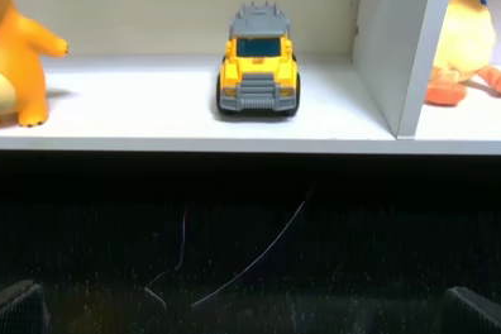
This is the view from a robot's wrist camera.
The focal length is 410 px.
How wide do my fingers need to spread to hold the yellow toy truck? Answer: 52 mm.
Length of the straight line joining the yellow toy truck located at (x=257, y=79) and the duck plush located at (x=468, y=36)? Answer: 185 mm.
What distance is the duck plush located at (x=468, y=36) from the camera at? Answer: 331 mm.
